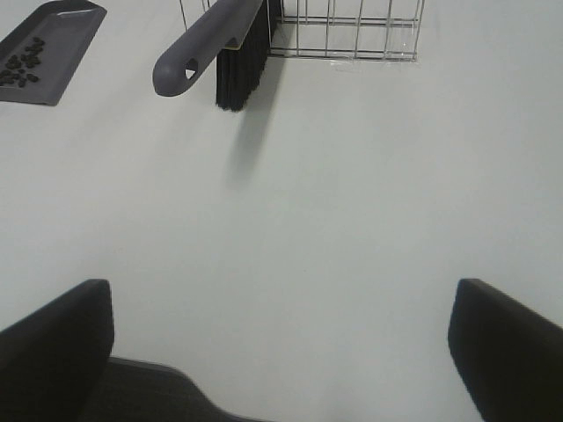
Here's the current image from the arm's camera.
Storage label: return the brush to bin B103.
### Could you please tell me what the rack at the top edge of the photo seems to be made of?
Metal wire

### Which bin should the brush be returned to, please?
The brush should be returned to bin B103.

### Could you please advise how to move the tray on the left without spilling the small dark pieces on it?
Keep it level and move slowly

### The surface at (x=258, y=156) or the brush at (x=215, y=48): which one is nearer the camera?
the brush at (x=215, y=48)

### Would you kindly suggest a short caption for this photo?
Tabletop cleanup in progress

